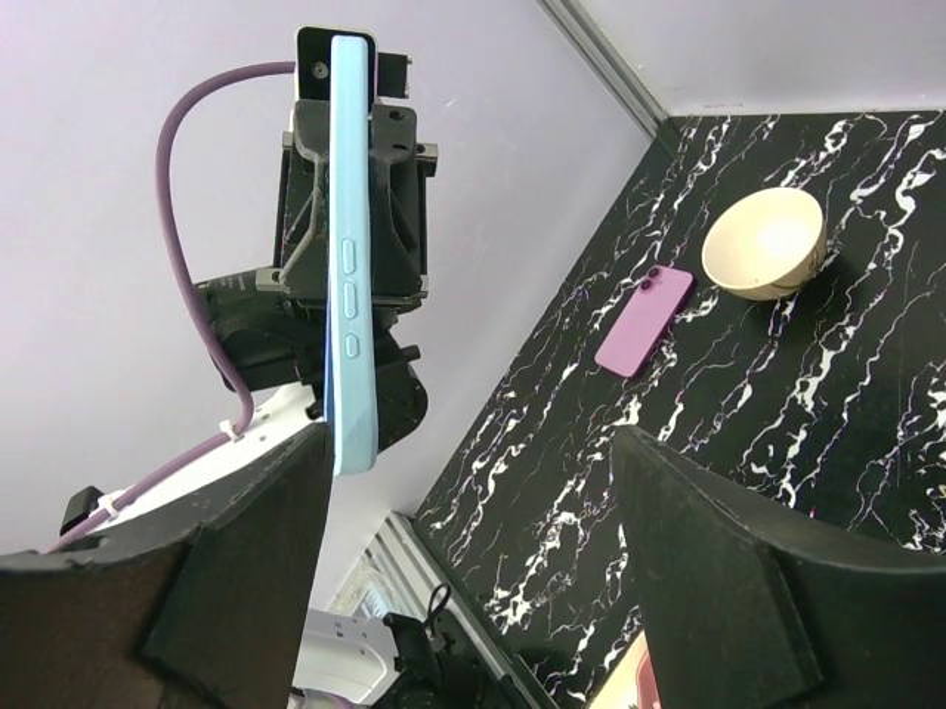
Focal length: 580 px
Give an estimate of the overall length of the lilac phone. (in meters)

0.148

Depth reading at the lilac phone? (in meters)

0.705

